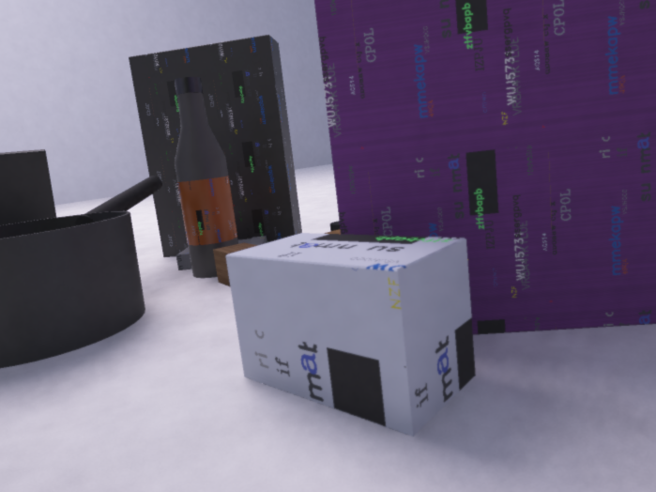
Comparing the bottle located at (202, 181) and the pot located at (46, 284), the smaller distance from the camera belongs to the pot.
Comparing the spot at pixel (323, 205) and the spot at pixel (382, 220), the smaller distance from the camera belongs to the spot at pixel (382, 220).
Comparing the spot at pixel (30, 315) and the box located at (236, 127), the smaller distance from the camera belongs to the spot at pixel (30, 315).
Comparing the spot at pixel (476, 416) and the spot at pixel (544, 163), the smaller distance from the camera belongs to the spot at pixel (476, 416).
